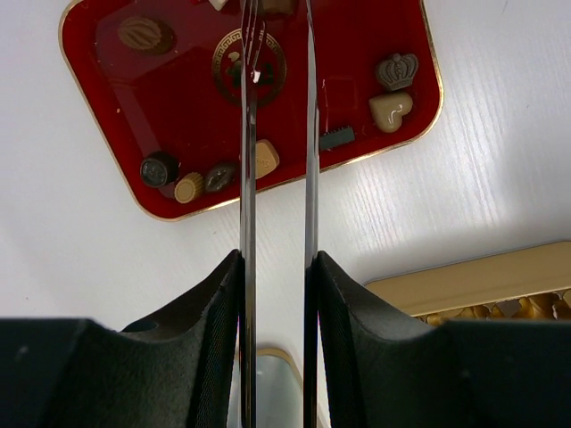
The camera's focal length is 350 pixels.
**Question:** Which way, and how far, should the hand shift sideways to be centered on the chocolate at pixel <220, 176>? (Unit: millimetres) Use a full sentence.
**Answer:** I need to move sideways to line up with the chocolate at pixel <220, 176>, and the move is 46 mm left.

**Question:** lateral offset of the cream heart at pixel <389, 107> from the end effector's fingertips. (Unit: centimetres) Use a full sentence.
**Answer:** The side offset from the fingertips to the cream heart at pixel <389, 107> works out to 7 cm right.

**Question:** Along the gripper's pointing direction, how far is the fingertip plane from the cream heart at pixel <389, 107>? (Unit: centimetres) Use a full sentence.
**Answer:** Ignoring sideways offset, the cream heart at pixel <389, 107> is ahead of the fingertips along the gripper's axis by 13 cm.

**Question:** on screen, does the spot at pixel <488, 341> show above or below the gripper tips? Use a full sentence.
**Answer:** In the shot, the spot at pixel <488, 341> is below the gripper tips.

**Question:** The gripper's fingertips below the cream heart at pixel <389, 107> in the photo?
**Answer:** Yes.

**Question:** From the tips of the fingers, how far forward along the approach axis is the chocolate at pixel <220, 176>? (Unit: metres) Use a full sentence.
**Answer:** The chocolate at pixel <220, 176> lies ahead of the gripper tips, along the gripper axis, by 0.11 m.

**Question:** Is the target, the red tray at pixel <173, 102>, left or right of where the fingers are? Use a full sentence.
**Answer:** Aligning the TCP with the red tray at pixel <173, 102> requires a shift to the left.

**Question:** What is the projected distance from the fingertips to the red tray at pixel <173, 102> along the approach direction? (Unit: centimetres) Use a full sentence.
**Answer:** Depth-wise, along the approach, the red tray at pixel <173, 102> lies in front of the fingers by 16 cm.

